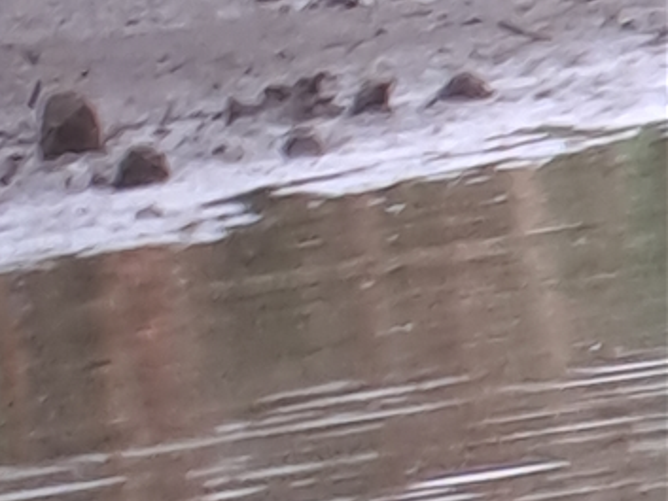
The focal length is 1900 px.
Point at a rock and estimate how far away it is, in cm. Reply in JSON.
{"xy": [69, 127], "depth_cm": 128.6}
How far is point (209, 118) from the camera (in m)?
1.283
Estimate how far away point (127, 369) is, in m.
1.204
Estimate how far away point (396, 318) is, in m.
1.195
